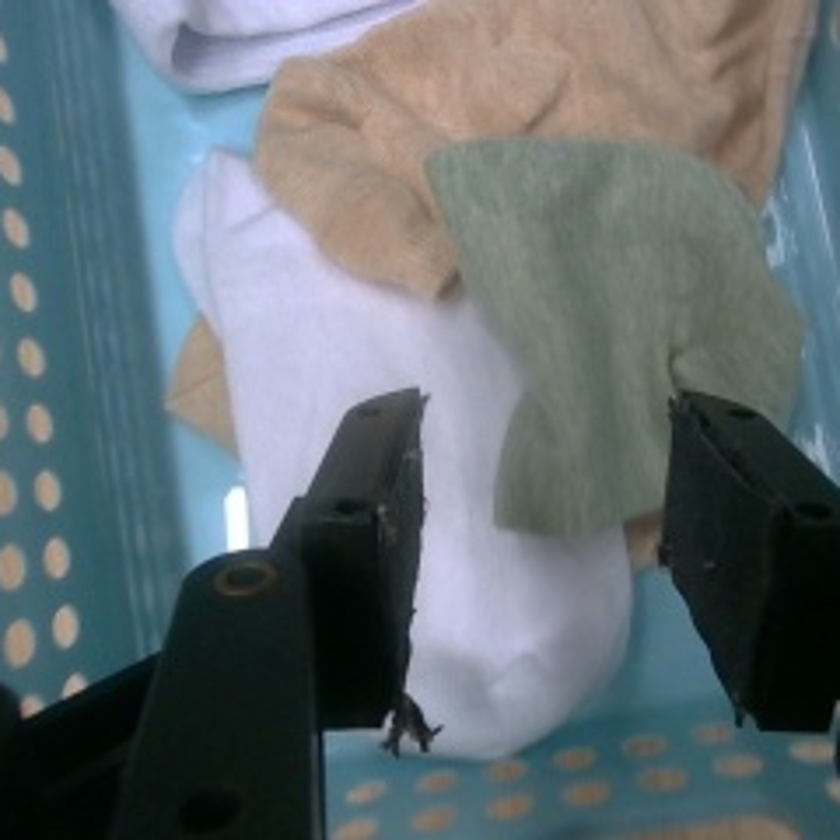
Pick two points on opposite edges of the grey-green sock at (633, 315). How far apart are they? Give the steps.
Real size ~ 5.6 cm
Opposite edges: (505, 341), (779, 286)
Apparent size = sqrt((779 - 505)**2 + (341 - 286)**2) = 279 px
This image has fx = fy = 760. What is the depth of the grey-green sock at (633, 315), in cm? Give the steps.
Depth = focal length * real size / apparent size = 760 * 5.6 / 279 = 15.3 cm
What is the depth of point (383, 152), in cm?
17.7
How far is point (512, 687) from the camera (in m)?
0.163
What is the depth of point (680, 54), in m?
0.179
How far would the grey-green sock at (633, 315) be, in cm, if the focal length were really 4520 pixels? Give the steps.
Depth = focal length * real size / apparent size = 4520 * 5.6 / 279 = 90.7 cm
